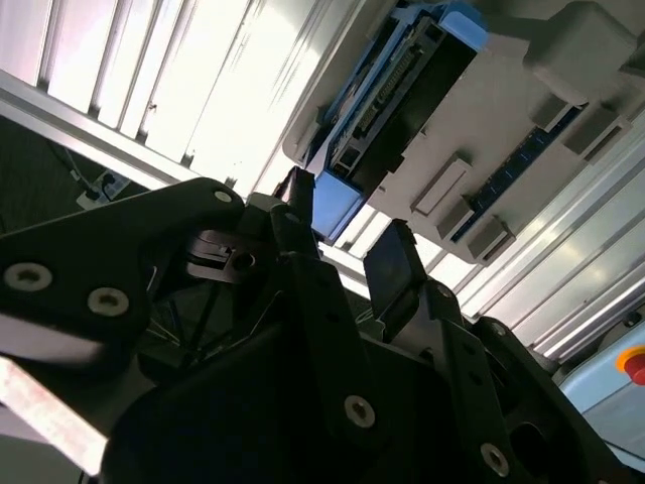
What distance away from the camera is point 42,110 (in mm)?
320

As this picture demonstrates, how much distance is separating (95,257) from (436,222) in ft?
1.00

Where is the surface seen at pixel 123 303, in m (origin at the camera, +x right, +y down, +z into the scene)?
(-0.034, 0.011, 0.067)

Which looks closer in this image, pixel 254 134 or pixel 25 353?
pixel 25 353

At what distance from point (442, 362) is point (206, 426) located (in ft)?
0.18

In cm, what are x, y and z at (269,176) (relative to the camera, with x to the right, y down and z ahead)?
(-4.4, -5.3, 34.3)

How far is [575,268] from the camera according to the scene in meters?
0.38

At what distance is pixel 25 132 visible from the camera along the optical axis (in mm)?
1199

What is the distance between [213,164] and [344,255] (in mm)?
145

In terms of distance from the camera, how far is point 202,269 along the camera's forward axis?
0.351ft

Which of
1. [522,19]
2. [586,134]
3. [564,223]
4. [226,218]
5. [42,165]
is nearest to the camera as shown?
[226,218]

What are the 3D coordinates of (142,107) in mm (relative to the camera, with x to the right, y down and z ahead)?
(-142, -105, 316)

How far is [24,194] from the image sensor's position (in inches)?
51.74

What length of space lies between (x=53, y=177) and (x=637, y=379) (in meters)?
1.50

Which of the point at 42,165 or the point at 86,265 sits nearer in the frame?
the point at 86,265

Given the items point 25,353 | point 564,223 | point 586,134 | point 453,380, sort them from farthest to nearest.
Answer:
1. point 564,223
2. point 586,134
3. point 453,380
4. point 25,353

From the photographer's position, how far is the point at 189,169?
342 mm

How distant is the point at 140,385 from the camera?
0.221 ft

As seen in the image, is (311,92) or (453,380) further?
(311,92)

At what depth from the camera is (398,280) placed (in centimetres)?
13.5

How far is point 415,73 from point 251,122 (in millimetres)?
195

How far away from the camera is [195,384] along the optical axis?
0.217ft
